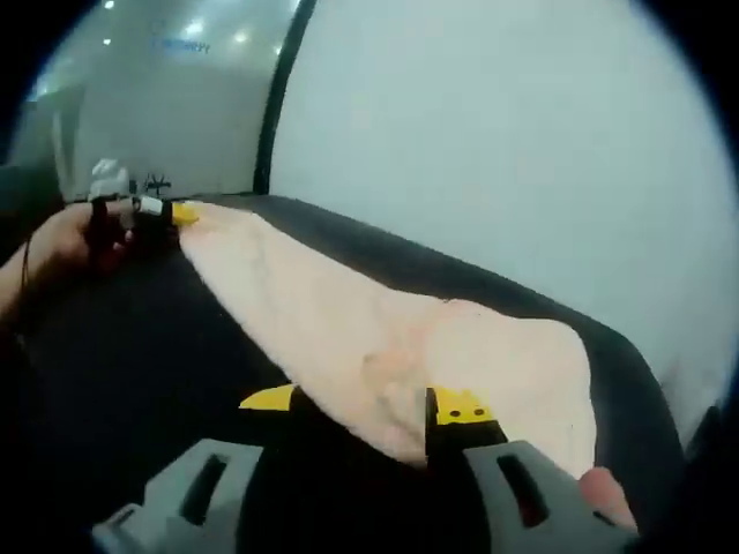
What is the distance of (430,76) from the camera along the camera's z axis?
1.399ft

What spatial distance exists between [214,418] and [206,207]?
357 millimetres

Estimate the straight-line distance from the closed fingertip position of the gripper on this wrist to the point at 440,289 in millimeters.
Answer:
224

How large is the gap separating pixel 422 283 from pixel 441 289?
0.029 m

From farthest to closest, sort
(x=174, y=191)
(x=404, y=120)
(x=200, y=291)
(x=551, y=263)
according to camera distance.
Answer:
(x=174, y=191) → (x=404, y=120) → (x=551, y=263) → (x=200, y=291)

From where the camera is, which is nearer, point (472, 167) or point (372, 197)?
point (472, 167)

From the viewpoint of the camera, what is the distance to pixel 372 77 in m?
0.507

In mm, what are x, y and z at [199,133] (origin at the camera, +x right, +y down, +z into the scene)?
(-573, -484, 571)

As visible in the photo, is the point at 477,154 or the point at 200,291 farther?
the point at 477,154

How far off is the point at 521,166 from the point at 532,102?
0.158 m

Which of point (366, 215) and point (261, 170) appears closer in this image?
point (366, 215)

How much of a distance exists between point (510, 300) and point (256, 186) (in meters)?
0.924

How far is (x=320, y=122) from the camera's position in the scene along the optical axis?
645mm

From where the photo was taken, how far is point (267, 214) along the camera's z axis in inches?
20.74

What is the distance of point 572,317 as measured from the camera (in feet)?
1.072

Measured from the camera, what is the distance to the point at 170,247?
0.865 feet

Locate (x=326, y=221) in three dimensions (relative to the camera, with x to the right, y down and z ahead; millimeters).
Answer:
(-101, -132, 570)

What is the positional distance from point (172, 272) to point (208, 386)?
0.176m

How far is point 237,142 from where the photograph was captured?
2.309ft

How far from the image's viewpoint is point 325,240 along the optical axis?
0.424 meters

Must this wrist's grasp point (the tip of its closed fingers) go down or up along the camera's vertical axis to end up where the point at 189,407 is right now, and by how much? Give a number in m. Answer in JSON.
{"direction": "down", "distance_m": 0.023}

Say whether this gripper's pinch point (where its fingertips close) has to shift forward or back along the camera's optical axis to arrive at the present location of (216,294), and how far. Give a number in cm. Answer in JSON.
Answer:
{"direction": "forward", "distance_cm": 8.0}

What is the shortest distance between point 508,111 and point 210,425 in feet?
2.063

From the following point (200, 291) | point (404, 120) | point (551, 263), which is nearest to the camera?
point (200, 291)

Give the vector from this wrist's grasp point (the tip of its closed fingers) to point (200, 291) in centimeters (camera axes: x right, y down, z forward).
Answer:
(-18.1, -4.0, 7.6)

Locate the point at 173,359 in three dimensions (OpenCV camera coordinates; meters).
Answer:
(-0.137, 0.059, 0.124)

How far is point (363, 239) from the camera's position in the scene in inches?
18.99
